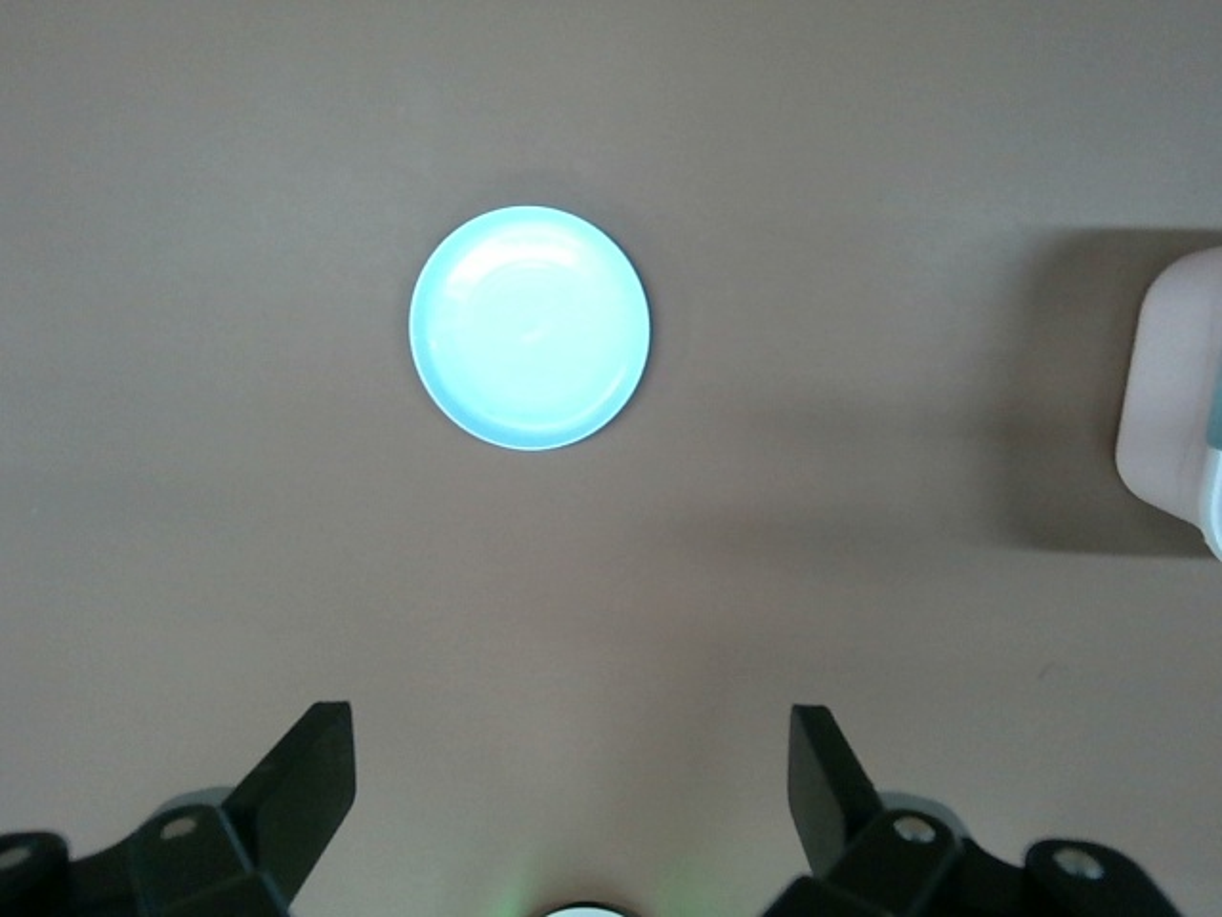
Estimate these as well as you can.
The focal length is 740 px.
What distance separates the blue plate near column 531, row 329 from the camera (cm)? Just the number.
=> 58.3
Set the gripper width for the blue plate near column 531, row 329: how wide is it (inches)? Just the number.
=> 7.3
